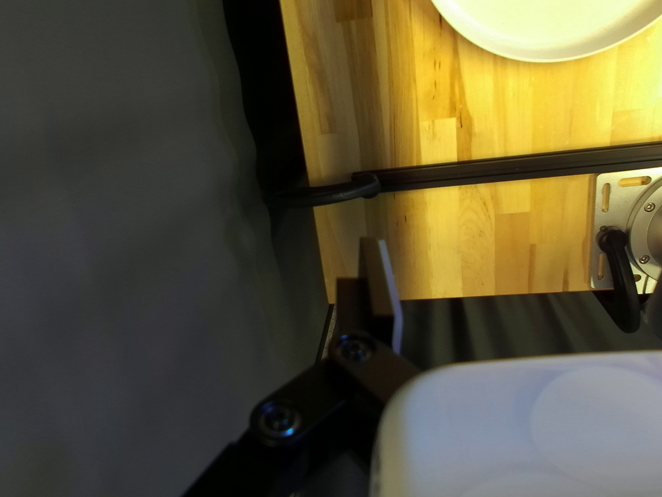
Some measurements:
pixel (317, 54) camera distance: 18.6 in.
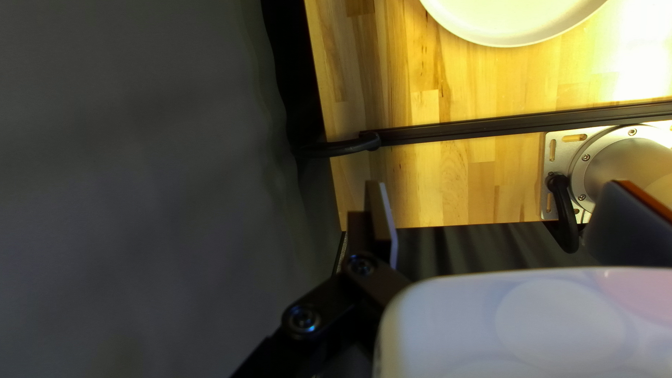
pixel (287, 160) camera distance: 24.2 in.
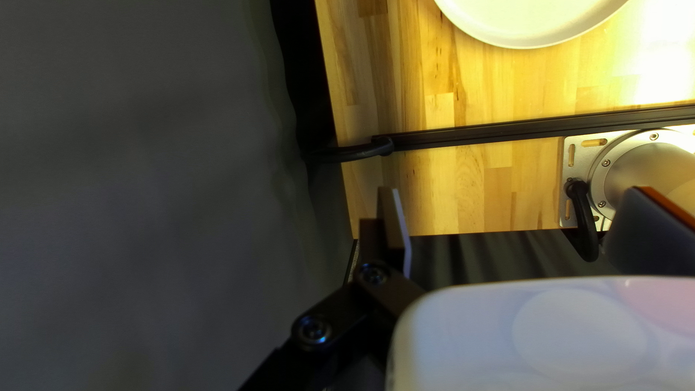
pixel (516, 75) camera distance: 17.8 in.
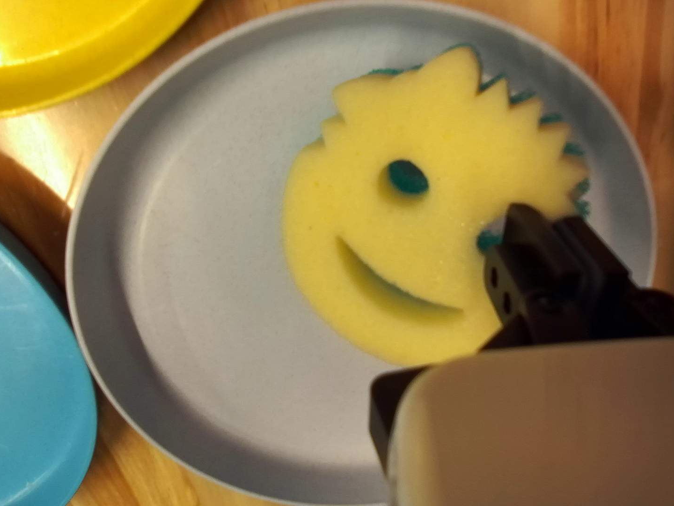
pixel (272, 478) camera distance: 10.5 in.
